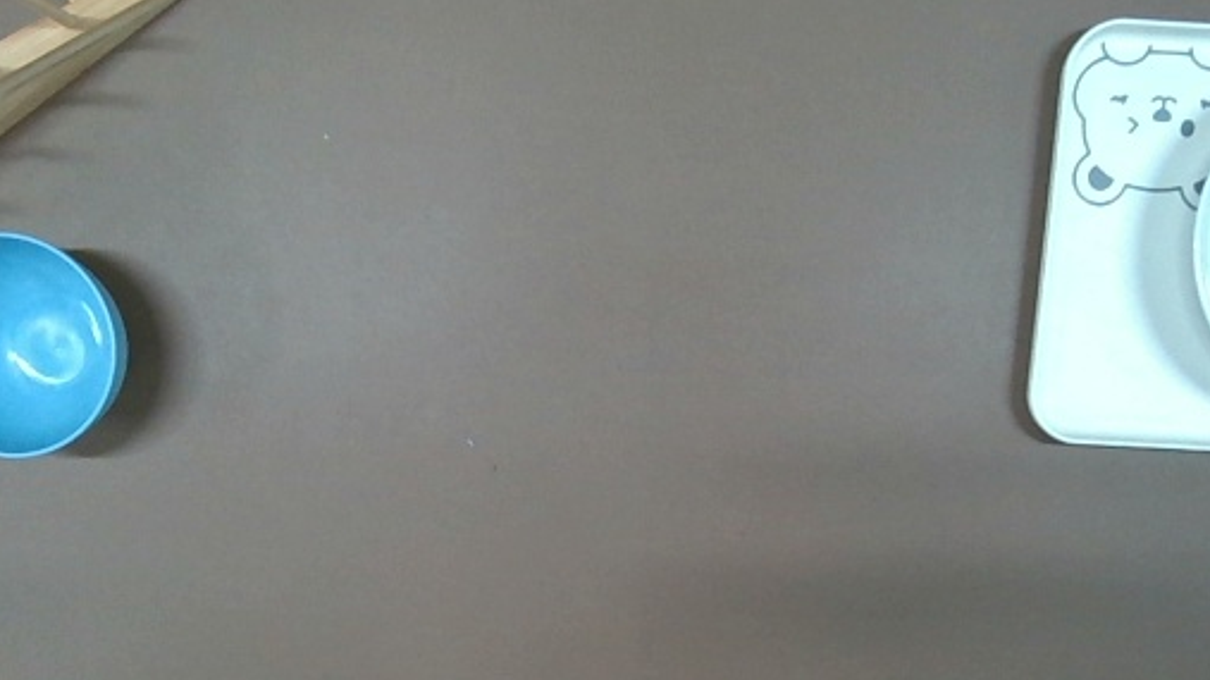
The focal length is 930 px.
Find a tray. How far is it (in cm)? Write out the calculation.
Position in the image: (1144, 394)
Edges: (1179, 446), (1201, 25)
Size in the image = √((1201 - 1179)² + (446 - 25)²) = 422 px
True size ≈ 26.7 cm
Distance from the camera = focal length · true size / size in the image = 930 · 26.7 / 422 = 58.8 cm
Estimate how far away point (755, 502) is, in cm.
61.7
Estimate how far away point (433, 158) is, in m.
0.59
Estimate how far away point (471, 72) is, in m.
0.59
